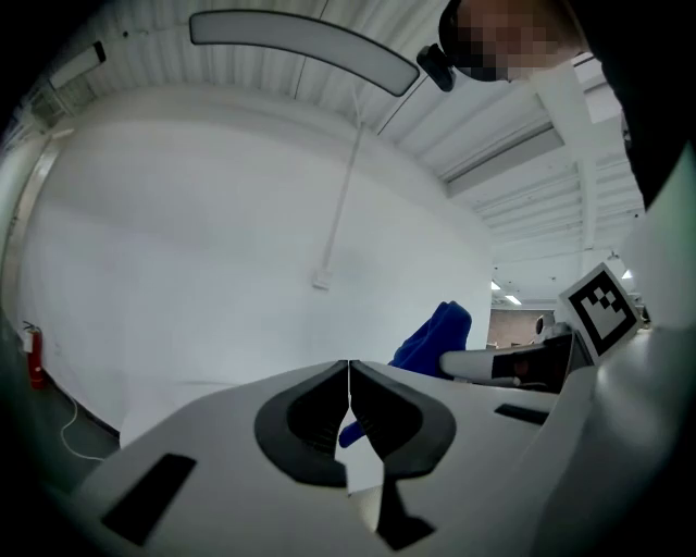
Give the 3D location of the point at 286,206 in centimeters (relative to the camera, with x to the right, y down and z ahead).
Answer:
(-29.7, -35.8, 72.0)

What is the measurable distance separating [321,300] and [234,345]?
0.432 m

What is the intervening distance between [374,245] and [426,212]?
1.919 ft

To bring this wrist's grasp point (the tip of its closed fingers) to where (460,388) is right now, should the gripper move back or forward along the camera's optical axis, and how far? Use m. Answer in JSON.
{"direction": "back", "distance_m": 0.046}

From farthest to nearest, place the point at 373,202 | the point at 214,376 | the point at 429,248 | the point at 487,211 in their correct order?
1. the point at 487,211
2. the point at 429,248
3. the point at 373,202
4. the point at 214,376

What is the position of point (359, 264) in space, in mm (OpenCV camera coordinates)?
(56, -84, 852)

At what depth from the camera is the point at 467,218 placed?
1387 millimetres

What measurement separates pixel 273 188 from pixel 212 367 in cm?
86.1

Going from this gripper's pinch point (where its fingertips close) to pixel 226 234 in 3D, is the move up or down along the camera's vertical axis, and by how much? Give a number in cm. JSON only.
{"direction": "up", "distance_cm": 25.6}

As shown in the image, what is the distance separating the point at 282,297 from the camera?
68.8 centimetres

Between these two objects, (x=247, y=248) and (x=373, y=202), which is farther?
(x=373, y=202)

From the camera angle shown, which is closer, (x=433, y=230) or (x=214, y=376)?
(x=214, y=376)

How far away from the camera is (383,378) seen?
0.272ft

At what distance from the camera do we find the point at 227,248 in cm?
60.6

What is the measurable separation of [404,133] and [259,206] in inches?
46.38

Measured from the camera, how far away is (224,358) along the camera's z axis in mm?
562

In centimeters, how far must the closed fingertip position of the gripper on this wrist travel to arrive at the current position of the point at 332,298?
67.6

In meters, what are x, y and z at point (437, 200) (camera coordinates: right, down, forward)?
(0.743, -0.671, 1.196)

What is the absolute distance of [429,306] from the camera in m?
1.038

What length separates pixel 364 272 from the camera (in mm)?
862

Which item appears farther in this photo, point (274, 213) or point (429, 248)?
point (429, 248)

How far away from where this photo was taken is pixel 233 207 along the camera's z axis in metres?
0.619

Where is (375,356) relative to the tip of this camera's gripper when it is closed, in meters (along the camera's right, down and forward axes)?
(0.140, 0.360, 0.737)

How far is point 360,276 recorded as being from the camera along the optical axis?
848 mm

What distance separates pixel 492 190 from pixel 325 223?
1.628 meters

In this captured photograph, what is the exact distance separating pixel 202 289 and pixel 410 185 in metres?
1.401

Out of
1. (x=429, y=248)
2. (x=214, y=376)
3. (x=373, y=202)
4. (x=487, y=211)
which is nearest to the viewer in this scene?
(x=214, y=376)
